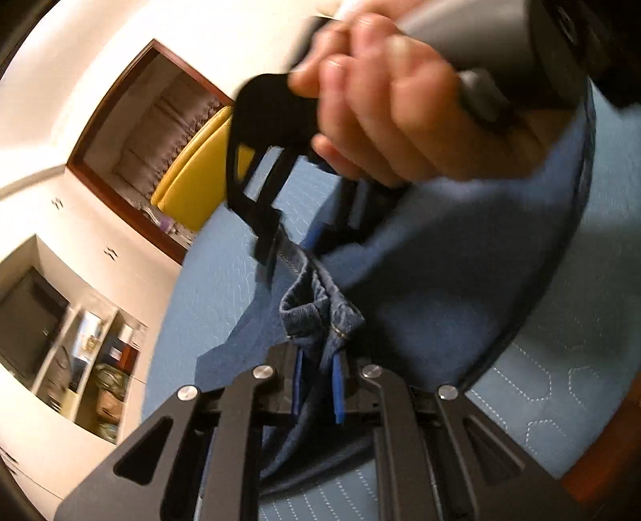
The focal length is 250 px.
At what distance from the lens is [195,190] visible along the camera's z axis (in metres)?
1.44

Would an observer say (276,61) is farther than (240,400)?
Yes

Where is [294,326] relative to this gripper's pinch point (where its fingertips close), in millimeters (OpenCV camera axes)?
(-11, -7, -27)

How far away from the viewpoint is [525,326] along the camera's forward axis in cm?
8.6

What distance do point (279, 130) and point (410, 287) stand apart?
0.12 m

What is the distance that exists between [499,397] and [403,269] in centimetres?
10.6

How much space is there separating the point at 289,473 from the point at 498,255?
0.19m

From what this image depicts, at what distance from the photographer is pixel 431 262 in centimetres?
15.0

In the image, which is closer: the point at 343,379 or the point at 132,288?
the point at 343,379

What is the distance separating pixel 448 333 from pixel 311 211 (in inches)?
10.54

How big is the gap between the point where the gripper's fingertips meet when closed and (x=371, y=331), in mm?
41

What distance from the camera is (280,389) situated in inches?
3.00

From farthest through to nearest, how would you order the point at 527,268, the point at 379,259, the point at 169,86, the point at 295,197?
the point at 169,86 → the point at 295,197 → the point at 379,259 → the point at 527,268

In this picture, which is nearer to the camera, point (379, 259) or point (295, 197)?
point (379, 259)

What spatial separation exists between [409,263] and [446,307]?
0.05 m

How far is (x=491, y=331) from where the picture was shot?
0.320 feet

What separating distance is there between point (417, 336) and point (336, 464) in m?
0.09

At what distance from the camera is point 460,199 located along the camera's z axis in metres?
0.16

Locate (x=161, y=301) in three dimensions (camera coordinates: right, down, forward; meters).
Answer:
(-1.377, 0.335, 1.797)

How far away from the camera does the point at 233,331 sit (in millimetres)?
238

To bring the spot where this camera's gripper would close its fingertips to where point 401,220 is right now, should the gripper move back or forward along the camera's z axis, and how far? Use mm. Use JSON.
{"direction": "forward", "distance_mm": 64}

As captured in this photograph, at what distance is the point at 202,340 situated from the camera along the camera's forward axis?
14.11 inches

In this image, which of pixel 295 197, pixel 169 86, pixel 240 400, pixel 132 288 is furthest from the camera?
pixel 169 86

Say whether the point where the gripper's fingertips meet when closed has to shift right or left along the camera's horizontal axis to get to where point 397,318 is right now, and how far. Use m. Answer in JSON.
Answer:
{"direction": "right", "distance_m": 0.048}

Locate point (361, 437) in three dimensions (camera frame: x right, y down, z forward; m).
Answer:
(0.022, 0.096, 0.109)

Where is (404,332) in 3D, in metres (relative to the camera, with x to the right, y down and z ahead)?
(0.050, 0.041, 0.136)

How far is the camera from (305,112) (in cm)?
10.8
